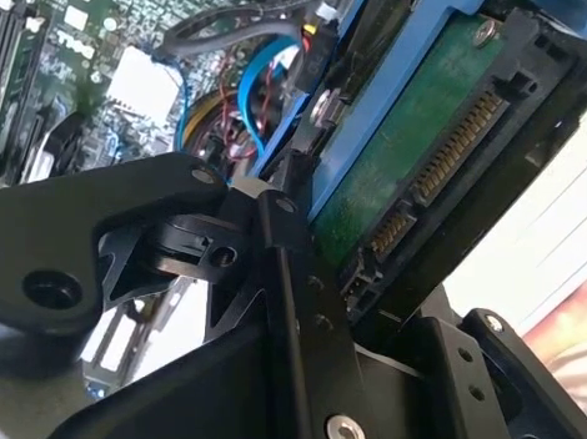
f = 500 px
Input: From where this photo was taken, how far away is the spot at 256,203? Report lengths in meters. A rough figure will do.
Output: The spot at 256,203 sits about 0.11 meters away.
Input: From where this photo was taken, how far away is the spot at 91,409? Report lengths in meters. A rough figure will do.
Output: The spot at 91,409 sits about 0.06 meters away.
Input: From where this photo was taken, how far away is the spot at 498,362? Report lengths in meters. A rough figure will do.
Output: The spot at 498,362 sits about 0.11 meters away.
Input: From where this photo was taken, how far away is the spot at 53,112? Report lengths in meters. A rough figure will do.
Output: The spot at 53,112 sits about 0.38 meters away.
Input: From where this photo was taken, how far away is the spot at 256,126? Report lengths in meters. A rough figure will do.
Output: The spot at 256,126 sits about 0.29 meters away.
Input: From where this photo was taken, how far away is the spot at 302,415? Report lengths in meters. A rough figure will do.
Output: The spot at 302,415 sits about 0.07 meters away.
